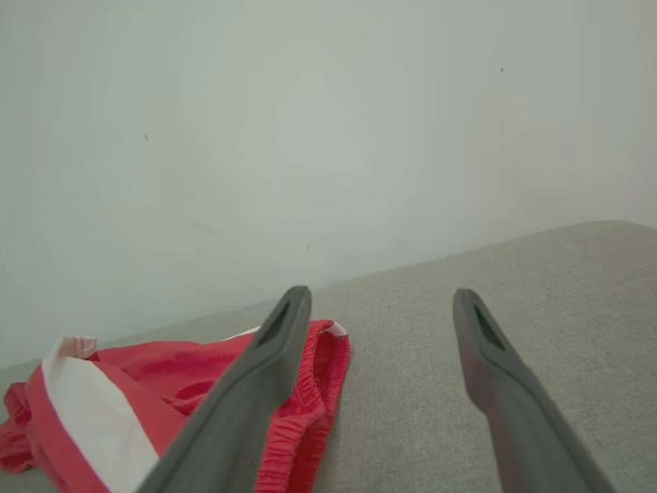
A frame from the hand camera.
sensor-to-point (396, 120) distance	59 cm.
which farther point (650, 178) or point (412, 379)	Point (650, 178).
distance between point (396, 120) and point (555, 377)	48 cm.
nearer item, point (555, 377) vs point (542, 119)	Point (555, 377).
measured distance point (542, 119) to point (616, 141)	14 cm.
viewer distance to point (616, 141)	56 cm.
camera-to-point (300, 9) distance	57 cm.
